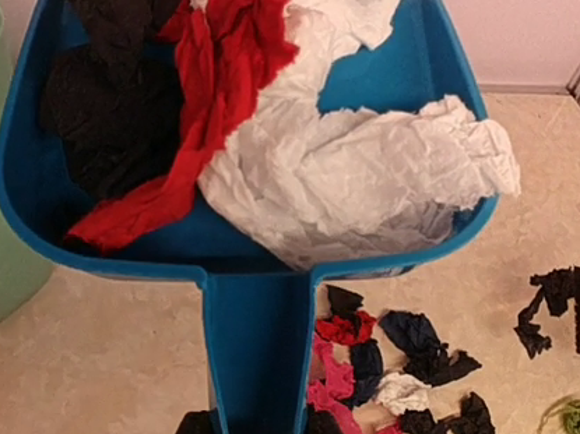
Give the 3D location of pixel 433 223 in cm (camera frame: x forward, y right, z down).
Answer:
(10.4, 3.1, 0.2)

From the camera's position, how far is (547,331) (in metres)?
0.482

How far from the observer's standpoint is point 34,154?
0.341 ft

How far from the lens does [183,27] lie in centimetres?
10.7

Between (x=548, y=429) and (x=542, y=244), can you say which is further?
(x=542, y=244)

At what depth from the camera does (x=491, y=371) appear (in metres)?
0.444

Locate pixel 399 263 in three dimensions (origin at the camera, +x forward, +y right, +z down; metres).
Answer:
(0.092, 0.021, 0.009)

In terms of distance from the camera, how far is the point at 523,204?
0.594 metres

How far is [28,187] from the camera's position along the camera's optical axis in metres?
0.099

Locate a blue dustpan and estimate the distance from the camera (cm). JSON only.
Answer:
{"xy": [390, 76], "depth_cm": 13.5}

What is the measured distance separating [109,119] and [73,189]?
0.065ft

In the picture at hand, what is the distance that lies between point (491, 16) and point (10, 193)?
729mm

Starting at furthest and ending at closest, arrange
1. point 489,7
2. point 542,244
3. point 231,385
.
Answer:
1. point 489,7
2. point 542,244
3. point 231,385

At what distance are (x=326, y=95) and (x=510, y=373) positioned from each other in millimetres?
427

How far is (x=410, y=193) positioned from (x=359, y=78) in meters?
0.046

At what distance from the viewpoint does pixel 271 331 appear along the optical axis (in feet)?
0.281

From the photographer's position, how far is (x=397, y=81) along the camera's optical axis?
0.134 m
